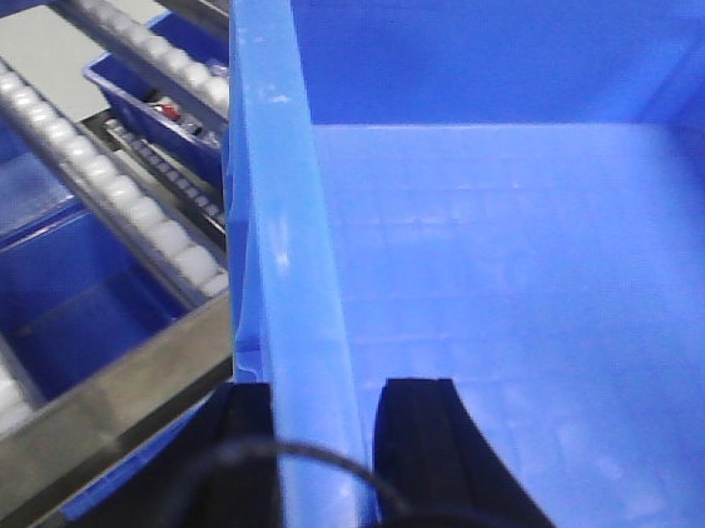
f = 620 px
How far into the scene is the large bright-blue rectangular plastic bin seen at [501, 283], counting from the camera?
~12.8 in
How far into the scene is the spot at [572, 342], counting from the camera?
~12.4 in
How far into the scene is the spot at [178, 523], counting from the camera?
~2.9 in
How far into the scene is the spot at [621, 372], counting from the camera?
~12.4 in
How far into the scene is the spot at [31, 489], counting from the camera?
~14.6 in
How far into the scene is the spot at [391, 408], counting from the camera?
~4.0 in
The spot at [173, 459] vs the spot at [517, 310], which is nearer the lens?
the spot at [173, 459]
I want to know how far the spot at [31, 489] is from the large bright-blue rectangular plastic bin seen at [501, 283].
~11.8 in
